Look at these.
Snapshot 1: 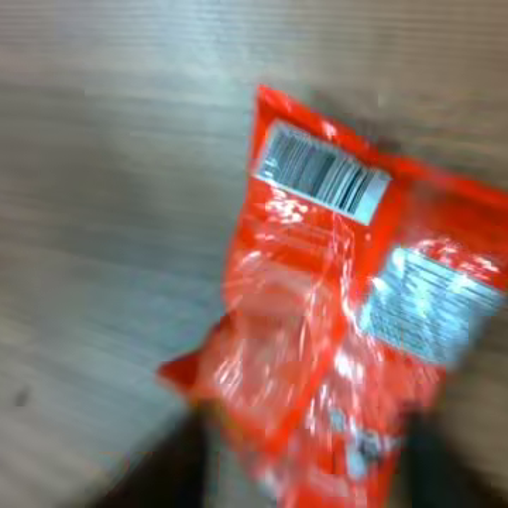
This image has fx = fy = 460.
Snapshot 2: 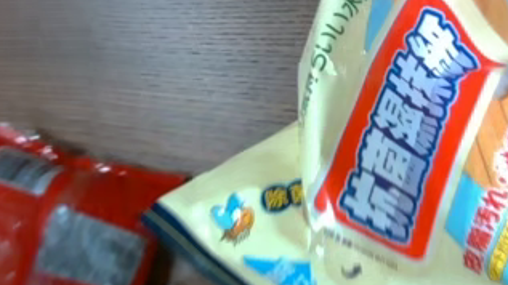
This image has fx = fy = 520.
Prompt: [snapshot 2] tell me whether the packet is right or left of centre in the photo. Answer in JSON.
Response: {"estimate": "left"}

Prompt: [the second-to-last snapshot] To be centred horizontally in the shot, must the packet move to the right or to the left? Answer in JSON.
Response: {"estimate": "left"}

